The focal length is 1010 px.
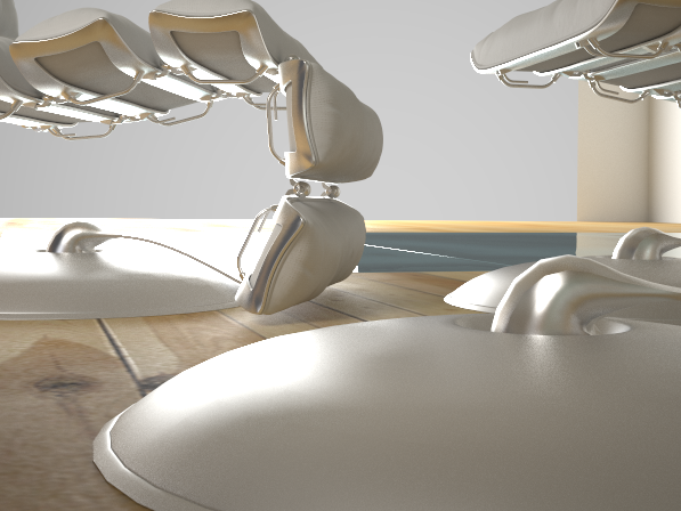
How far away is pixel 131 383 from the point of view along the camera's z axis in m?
0.79

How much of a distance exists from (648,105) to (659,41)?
7126 millimetres

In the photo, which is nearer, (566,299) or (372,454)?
(372,454)

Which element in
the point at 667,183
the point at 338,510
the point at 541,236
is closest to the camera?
the point at 338,510

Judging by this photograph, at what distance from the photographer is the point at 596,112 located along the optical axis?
25.8 feet

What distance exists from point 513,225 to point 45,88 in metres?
5.29

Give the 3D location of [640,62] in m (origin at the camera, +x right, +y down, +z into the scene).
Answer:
(0.43, -0.27, 1.41)

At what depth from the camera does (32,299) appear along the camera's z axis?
122cm

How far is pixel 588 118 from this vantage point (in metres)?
7.84

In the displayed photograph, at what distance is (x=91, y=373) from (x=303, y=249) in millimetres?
360

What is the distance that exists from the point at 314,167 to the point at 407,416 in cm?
68

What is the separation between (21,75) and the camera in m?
1.26

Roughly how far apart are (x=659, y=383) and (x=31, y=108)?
1110mm

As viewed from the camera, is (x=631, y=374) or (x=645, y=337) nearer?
(x=631, y=374)

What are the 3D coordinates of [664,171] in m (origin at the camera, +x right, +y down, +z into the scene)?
(2.54, -0.66, 7.83)

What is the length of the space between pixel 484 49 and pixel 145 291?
0.69 metres

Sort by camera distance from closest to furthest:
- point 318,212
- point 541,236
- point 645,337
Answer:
point 645,337, point 318,212, point 541,236

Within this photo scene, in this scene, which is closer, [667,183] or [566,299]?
[566,299]

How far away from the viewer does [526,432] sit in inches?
17.7

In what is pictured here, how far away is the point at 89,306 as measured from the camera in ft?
4.00

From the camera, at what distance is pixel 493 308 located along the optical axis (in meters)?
1.31

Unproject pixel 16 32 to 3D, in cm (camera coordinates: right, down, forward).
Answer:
(-55, -38, 171)

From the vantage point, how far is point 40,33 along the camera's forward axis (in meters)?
1.16
